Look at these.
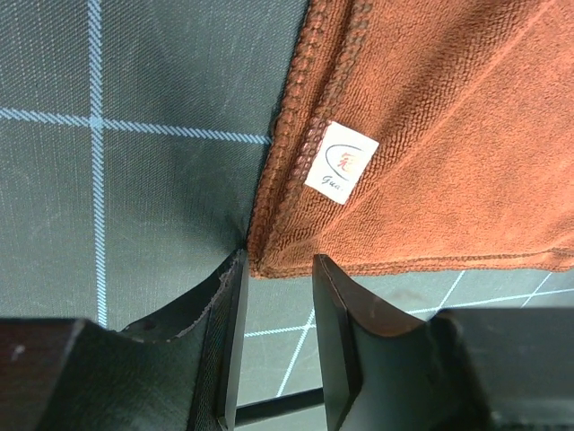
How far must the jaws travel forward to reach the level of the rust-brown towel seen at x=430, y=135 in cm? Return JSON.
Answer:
{"estimate_cm": 2.7}
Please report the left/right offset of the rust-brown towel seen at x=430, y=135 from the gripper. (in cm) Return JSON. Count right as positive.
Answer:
{"right_cm": 5.8}
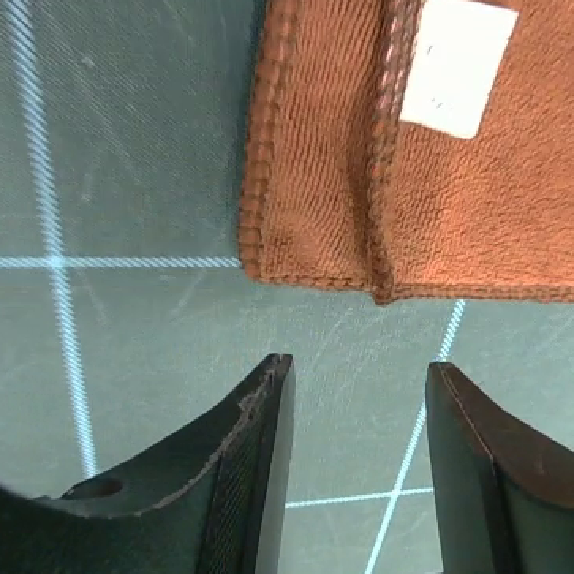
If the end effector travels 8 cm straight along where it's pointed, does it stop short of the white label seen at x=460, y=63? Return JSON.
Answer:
{"estimate": false}
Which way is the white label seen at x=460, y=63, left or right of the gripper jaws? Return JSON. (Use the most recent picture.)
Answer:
{"estimate": "right"}
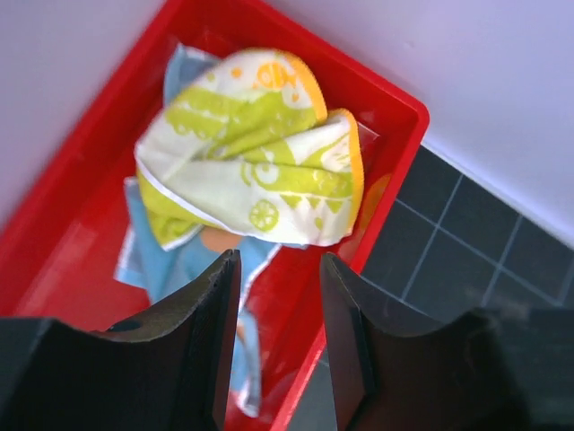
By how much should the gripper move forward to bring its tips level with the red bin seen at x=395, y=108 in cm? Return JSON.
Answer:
{"estimate_cm": 25.9}
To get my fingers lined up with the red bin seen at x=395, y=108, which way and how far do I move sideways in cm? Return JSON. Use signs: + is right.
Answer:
{"right_cm": 12.4}
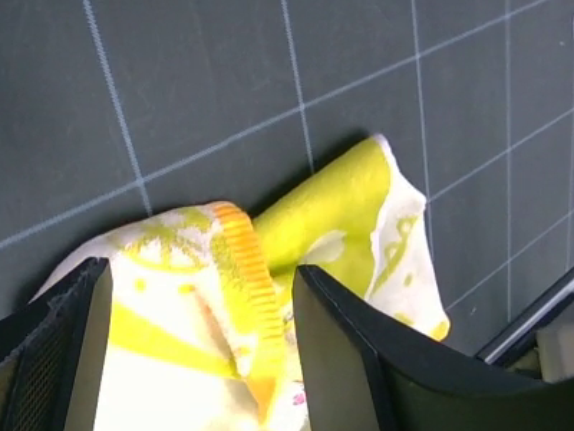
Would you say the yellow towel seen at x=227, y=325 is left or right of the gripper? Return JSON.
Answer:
{"estimate": "right"}
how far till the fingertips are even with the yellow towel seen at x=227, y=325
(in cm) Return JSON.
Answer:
{"estimate_cm": 5.6}
